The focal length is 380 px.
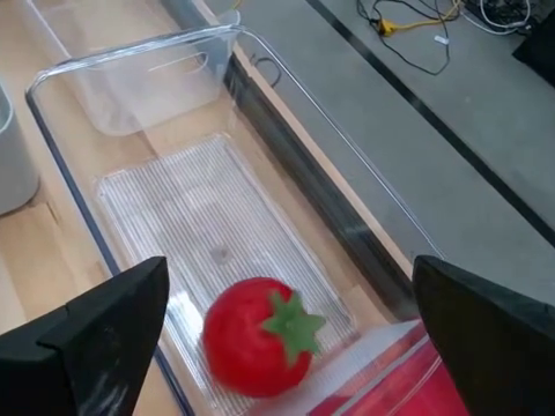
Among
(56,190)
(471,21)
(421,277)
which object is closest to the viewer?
(421,277)

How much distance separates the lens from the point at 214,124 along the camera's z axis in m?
0.35

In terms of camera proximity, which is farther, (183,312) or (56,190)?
(56,190)

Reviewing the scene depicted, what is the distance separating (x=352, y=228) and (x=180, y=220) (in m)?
0.14

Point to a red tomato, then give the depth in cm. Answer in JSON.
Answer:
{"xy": [252, 336], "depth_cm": 20.0}

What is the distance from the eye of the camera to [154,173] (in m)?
0.31

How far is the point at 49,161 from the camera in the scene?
290mm

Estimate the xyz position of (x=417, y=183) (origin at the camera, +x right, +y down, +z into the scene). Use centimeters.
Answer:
(55.7, -9.9, 153.5)

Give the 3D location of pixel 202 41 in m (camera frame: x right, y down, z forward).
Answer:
(-0.055, -0.122, 0.273)

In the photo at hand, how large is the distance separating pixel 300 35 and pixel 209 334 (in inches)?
75.52

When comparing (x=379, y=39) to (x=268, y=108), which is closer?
(x=268, y=108)

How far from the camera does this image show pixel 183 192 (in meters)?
0.31

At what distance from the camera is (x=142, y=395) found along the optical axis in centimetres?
23.0

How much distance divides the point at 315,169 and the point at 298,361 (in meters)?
0.17

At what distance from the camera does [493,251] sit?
1.45 m

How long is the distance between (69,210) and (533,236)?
1718 mm

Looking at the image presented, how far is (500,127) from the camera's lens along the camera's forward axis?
72.28 inches

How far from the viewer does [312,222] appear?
1.054 ft
